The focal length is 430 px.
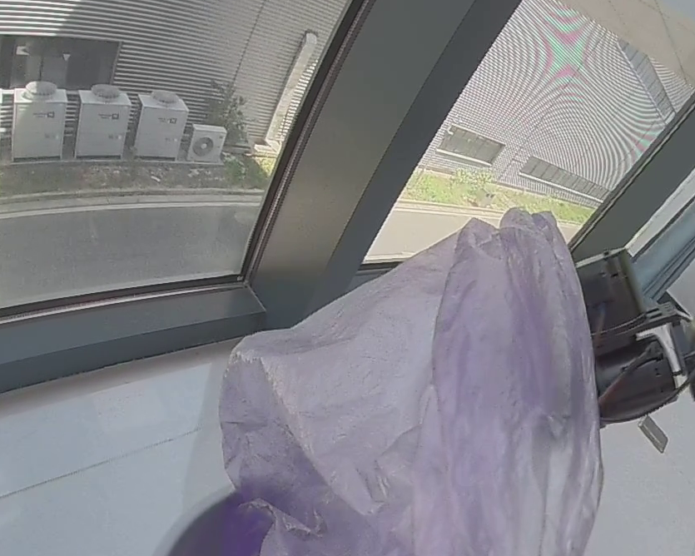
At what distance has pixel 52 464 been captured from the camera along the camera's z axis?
0.450 metres

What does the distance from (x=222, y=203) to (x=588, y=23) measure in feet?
2.647

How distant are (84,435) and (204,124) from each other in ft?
1.345

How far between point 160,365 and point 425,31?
0.557 metres

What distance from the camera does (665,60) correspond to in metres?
1.011

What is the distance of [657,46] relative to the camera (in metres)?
0.945

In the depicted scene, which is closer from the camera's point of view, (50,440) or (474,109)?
(50,440)

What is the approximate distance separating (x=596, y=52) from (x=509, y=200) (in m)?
0.443

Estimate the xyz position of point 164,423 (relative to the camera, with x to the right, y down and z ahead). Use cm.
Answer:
(-25.3, 18.6, 55.7)

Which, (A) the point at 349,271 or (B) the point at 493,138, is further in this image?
(B) the point at 493,138

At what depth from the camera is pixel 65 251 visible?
0.541 m

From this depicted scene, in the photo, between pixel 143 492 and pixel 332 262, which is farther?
pixel 332 262

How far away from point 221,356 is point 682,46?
1469 mm

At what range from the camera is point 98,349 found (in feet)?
1.828

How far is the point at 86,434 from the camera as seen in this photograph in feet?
1.633

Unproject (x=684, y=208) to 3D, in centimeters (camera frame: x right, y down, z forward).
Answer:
(172.0, -43.6, 185.1)

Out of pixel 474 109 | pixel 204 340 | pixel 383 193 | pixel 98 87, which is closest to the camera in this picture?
pixel 98 87

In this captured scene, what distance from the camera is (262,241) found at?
0.697 meters

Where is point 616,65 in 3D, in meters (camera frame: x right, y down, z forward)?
(0.643, -0.570, 0.928)

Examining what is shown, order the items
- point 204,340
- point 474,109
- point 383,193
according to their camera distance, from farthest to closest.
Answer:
point 474,109, point 204,340, point 383,193

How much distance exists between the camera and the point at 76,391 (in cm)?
53.6

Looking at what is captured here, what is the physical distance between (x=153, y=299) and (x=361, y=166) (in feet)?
1.198

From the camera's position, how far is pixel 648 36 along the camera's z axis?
897 millimetres
